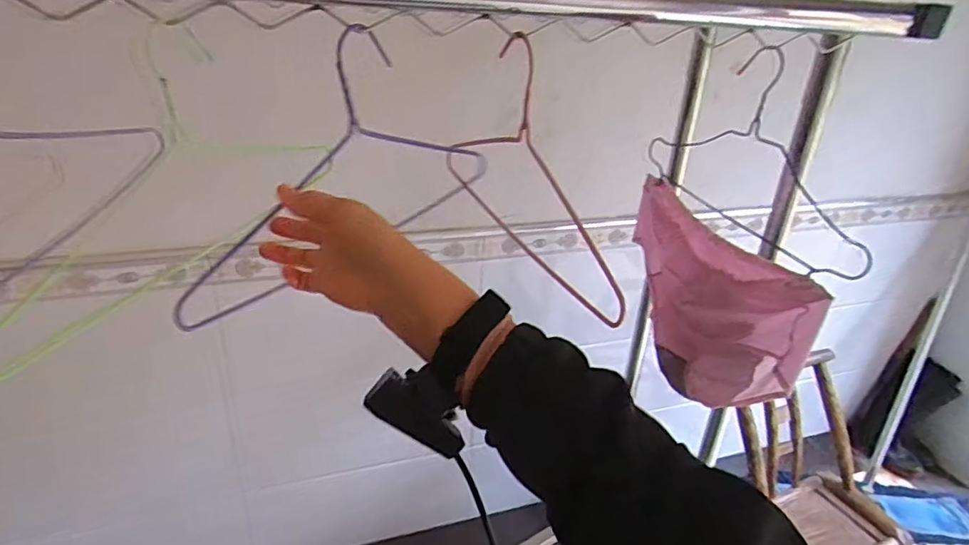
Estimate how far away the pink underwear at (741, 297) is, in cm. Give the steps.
Endpoints: (633, 235), (810, 353)
Physical size ≈ 29.1 cm
Apparent size = √((810 − 633)² + (353 − 235)²) = 213 px
Focal length ≈ 560 px
Distance = focal length × physical size ÷ apparent size = 560 × 29.1 ÷ 213 = 76.5 cm
